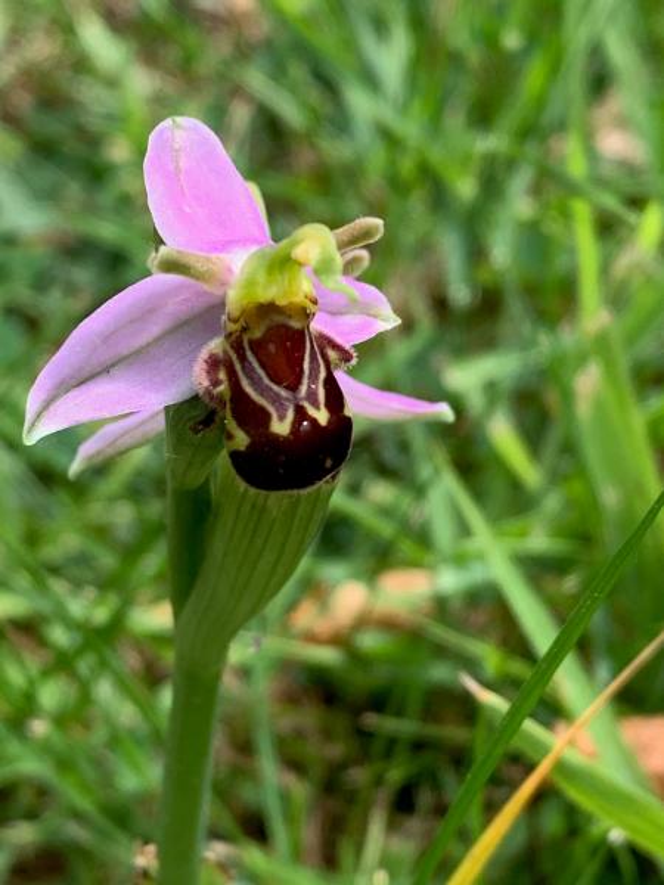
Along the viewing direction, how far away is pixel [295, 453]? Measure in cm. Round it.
~13 cm.
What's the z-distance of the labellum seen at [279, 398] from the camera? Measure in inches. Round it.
~5 in.
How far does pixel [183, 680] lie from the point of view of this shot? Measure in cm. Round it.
~15 cm.
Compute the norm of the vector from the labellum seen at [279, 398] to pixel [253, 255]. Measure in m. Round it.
~0.01 m.
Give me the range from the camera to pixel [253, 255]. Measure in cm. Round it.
~13 cm.
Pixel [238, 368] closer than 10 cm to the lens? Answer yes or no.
No.
